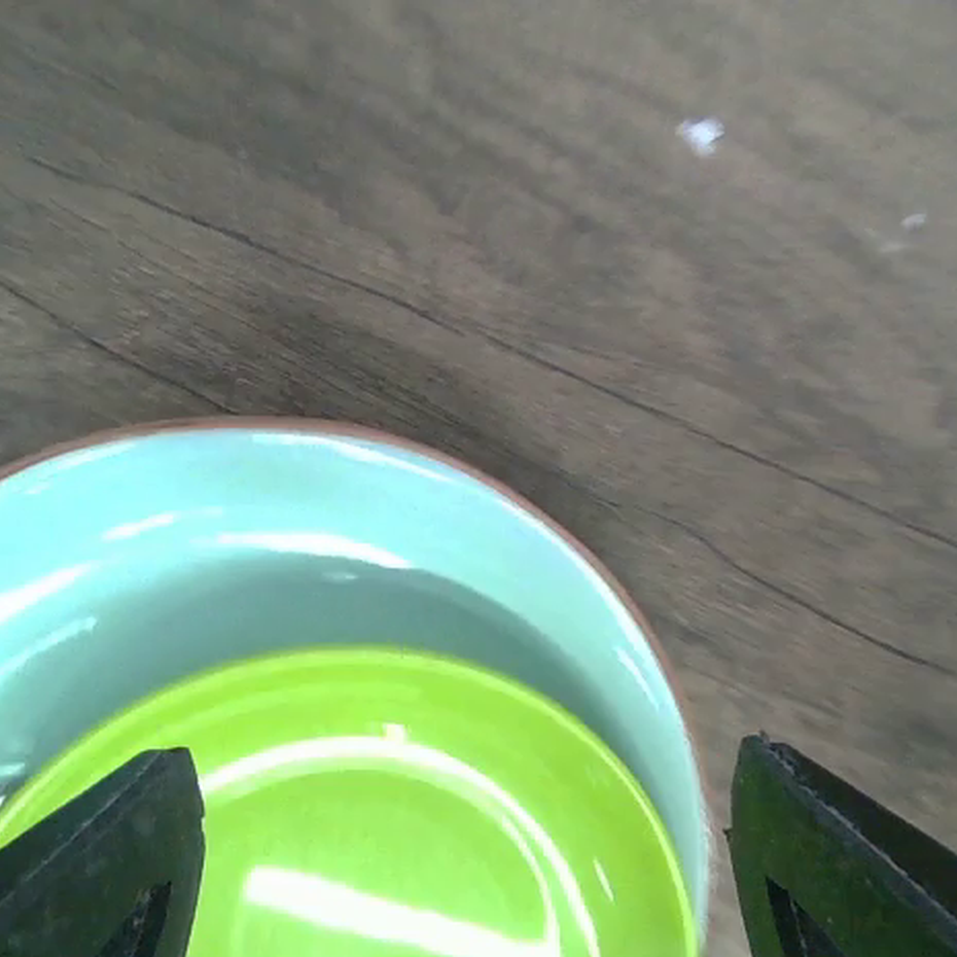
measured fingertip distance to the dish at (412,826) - 3 in
